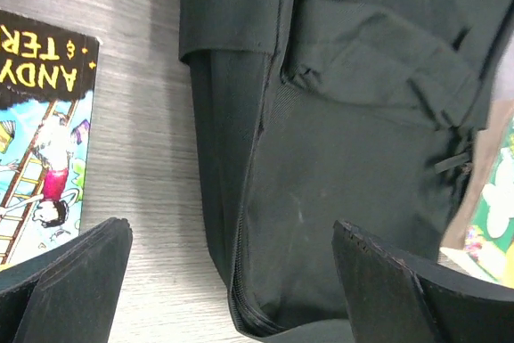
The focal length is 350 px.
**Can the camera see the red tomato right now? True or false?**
False.

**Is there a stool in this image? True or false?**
False.

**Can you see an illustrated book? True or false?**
True.

